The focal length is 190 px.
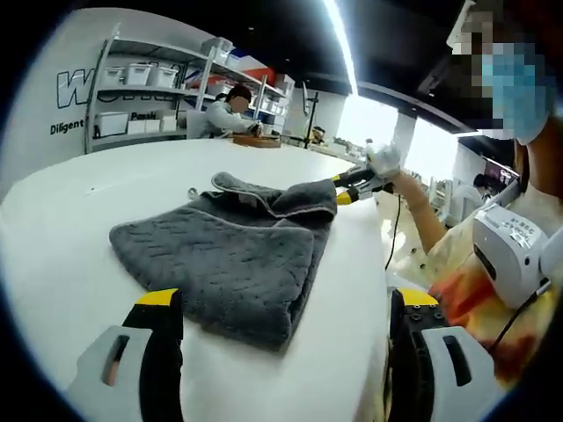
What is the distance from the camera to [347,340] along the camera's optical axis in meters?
0.139

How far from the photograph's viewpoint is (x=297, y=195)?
33.7 centimetres

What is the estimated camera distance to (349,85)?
4.450 metres

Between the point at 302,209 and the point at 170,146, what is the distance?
0.853 metres

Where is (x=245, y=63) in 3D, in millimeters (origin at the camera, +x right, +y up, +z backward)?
(-891, 3359, -3212)

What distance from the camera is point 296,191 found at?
34.2cm

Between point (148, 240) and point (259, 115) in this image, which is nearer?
point (148, 240)

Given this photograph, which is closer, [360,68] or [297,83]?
[360,68]

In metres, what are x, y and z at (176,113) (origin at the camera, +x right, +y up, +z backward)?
(-1.674, 1.493, -2.233)

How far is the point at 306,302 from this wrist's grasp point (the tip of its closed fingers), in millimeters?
76

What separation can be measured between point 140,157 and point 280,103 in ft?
15.824

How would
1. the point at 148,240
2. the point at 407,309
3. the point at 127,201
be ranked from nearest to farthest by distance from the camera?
the point at 407,309
the point at 148,240
the point at 127,201

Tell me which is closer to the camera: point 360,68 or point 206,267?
point 206,267

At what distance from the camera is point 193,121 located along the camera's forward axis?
4.563 ft

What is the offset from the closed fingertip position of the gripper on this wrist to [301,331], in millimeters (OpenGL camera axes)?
(18, -61, -20)

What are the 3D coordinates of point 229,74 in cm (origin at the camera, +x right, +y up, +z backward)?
(-100.0, 244.8, -257.7)

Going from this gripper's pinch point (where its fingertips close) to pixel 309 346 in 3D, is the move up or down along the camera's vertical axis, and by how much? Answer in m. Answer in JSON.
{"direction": "down", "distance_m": 0.069}

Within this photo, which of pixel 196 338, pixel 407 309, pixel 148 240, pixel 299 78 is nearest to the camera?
pixel 407 309

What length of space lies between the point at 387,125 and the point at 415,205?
565.3 centimetres

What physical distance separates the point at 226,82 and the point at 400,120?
485.8 cm

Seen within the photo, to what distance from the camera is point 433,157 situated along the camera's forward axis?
13.409ft

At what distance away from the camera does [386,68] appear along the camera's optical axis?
111.55 inches

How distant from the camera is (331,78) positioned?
14.137 ft

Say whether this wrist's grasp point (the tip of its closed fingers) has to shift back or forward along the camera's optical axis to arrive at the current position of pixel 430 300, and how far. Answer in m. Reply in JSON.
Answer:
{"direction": "back", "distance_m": 0.050}

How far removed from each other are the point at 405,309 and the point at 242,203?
29.7 cm

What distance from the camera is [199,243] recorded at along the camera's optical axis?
0.716ft

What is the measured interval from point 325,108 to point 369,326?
240.45 inches
